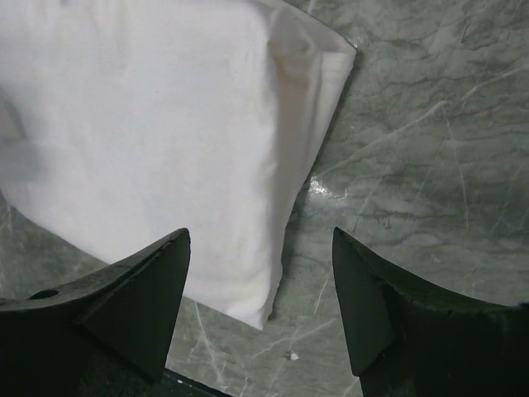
Q1. Does the direction the gripper faces take it within 2 inches of the cloth at pixel (164,116)? Yes or no?
A1. No

Q2. What's the depth of the cloth at pixel (164,116) in this frame (inches)? Number only.
A2. 8.4

